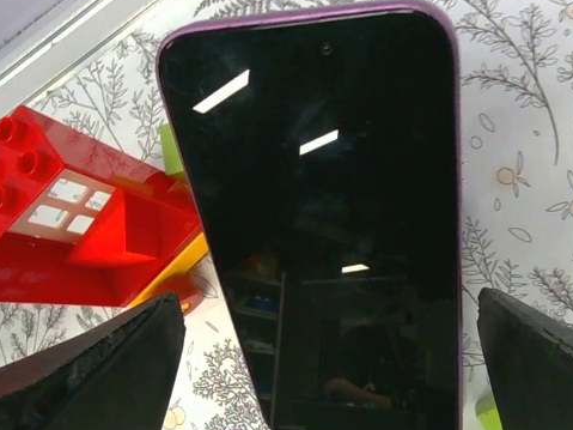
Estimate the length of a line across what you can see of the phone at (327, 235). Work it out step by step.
Actual span ≈ 6.9 cm
Edge pixels: (210, 249), (459, 221)
Apparent span = √((459 - 210)² + (249 - 221)²) = 251 px
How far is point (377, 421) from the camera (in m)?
0.179
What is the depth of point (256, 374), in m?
0.177
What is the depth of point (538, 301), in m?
0.243
